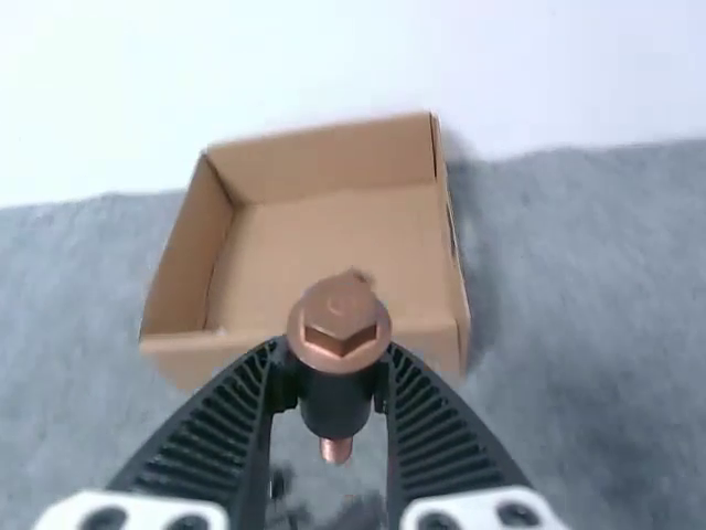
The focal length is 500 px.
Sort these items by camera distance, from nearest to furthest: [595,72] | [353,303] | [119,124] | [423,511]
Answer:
[423,511], [353,303], [595,72], [119,124]

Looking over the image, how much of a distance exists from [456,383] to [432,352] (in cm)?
4.0

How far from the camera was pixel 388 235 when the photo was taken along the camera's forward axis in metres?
0.408

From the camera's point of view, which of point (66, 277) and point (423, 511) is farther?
point (66, 277)

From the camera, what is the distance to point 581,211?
15.27 inches

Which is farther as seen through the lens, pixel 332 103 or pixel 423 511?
pixel 332 103

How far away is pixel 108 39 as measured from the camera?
1.288ft

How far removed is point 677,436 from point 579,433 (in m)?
0.051

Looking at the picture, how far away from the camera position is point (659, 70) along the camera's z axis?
377 millimetres

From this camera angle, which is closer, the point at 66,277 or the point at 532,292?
the point at 532,292

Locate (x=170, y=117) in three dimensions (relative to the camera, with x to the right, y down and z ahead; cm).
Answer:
(-17.2, -13.1, 44.3)

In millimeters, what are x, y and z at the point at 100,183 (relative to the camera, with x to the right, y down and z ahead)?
(-267, -83, 507)

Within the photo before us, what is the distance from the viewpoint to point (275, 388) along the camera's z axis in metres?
0.114

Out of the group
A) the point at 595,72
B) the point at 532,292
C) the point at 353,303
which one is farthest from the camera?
the point at 595,72

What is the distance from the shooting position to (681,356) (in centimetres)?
30.1

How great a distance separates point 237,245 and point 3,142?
0.854ft

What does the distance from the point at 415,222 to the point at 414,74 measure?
117mm

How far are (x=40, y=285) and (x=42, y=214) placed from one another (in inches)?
4.35

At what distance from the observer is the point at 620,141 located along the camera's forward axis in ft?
1.398

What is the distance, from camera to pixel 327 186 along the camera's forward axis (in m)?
0.442

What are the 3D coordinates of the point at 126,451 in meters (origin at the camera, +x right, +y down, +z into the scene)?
(-0.155, 0.121, 0.326)

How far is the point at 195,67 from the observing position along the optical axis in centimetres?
40.6

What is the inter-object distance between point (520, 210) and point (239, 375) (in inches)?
13.21
